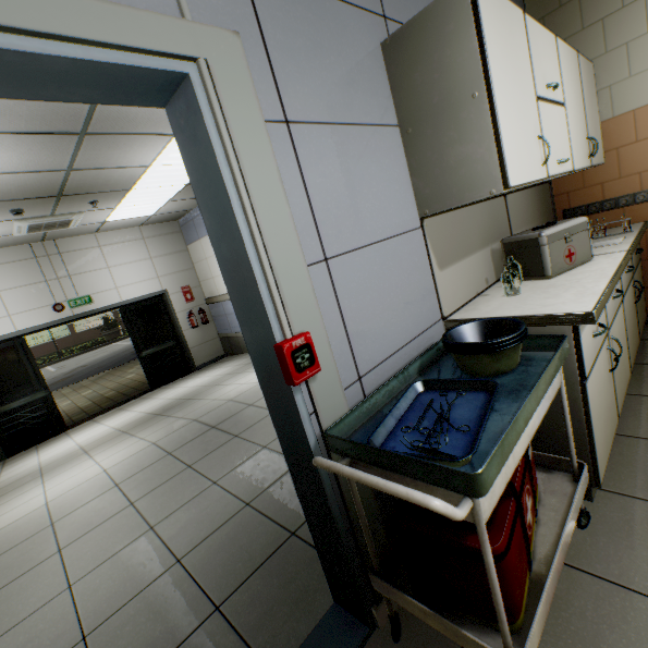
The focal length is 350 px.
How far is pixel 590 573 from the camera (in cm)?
139

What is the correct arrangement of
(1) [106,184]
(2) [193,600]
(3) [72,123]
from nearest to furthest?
(2) [193,600]
(3) [72,123]
(1) [106,184]

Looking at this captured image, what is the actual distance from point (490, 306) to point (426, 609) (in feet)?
4.52

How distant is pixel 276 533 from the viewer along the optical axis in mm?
2044

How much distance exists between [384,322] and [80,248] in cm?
846

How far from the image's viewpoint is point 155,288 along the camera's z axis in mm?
8631

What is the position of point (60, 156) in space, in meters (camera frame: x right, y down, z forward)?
(-2.94, -1.87, 3.81)

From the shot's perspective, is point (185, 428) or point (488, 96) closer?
point (488, 96)

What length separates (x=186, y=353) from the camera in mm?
9156

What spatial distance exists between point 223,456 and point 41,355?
37.6 m

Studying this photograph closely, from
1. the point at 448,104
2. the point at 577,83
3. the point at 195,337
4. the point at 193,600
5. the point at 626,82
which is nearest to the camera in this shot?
the point at 448,104

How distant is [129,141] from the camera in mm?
3947

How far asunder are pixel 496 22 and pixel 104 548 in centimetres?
364

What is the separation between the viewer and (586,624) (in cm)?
124

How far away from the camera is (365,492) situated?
1368 mm

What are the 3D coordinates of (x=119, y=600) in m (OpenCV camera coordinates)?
(-1.12, 1.51, 1.88)

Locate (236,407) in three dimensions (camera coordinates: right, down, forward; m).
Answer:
(-1.05, 1.00, 4.15)

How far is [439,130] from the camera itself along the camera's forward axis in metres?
1.56

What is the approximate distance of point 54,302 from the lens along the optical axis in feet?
23.7

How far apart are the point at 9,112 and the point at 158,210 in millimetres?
4833

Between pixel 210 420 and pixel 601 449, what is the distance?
3.52 metres

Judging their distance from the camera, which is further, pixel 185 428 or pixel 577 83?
pixel 185 428

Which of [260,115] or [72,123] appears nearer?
[260,115]
